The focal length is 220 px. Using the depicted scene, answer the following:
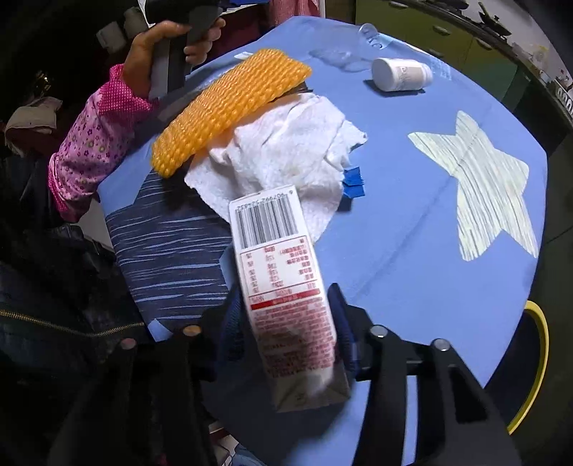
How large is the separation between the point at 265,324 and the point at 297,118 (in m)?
0.14

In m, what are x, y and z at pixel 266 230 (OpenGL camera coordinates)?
(-0.008, 0.003, -0.106)

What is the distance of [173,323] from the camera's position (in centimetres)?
14.8

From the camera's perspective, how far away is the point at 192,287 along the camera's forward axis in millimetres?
157

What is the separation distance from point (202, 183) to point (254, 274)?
90 mm

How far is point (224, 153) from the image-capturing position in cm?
14.3

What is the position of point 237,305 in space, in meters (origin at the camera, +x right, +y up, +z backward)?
(-0.022, -0.033, -0.100)

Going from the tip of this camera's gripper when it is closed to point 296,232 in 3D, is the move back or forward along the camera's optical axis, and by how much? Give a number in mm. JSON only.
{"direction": "back", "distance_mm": 25}

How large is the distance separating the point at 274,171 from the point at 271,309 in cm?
8.8

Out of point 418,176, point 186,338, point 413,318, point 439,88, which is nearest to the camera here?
point 186,338

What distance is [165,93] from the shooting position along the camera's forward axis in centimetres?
17.4

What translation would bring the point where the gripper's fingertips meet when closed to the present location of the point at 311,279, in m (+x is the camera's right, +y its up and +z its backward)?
(0.011, 0.017, 0.033)

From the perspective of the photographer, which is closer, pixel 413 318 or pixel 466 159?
pixel 413 318

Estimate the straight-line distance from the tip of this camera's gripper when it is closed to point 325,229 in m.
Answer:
0.06

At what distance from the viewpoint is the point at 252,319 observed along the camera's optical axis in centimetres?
9.5

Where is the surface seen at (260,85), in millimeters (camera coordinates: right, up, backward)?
(-17, 107, -130)

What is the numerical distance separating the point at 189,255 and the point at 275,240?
0.10 m

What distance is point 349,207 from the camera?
0.17 m

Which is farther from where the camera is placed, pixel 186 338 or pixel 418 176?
pixel 418 176

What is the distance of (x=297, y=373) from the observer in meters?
0.09

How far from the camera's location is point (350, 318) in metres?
0.09

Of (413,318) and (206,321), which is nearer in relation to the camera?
(206,321)

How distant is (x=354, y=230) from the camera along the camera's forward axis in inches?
6.29

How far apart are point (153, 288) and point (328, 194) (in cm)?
16.0

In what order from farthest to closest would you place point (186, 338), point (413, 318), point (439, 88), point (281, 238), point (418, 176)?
point (439, 88)
point (418, 176)
point (413, 318)
point (281, 238)
point (186, 338)

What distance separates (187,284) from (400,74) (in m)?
0.31

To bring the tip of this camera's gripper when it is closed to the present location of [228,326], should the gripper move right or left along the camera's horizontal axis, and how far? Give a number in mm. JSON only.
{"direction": "left", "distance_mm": 24}
